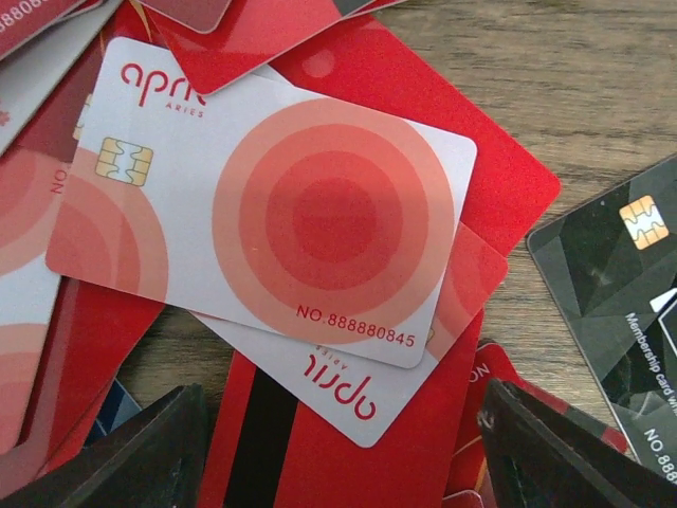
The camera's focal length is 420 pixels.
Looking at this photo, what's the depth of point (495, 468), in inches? approximately 3.5 in
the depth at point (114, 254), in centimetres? approximately 9.1 cm
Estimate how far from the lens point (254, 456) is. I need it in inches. approximately 3.6 in
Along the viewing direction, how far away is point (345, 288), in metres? approximately 0.094 m
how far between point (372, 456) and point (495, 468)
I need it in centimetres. approximately 2.7 cm
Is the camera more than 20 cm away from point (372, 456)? nope
